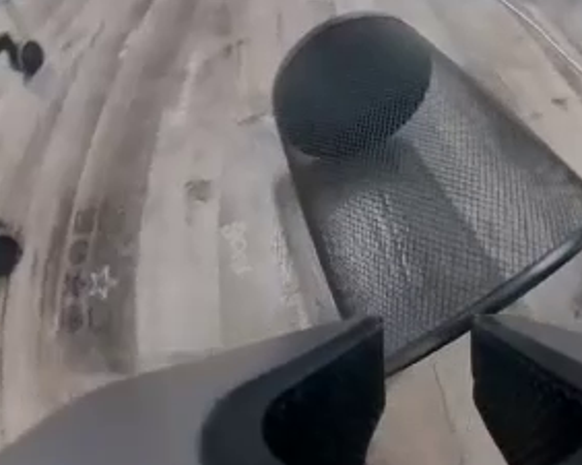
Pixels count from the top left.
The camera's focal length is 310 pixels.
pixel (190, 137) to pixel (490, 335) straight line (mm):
430
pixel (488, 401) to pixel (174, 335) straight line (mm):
310
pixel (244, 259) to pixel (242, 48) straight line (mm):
365
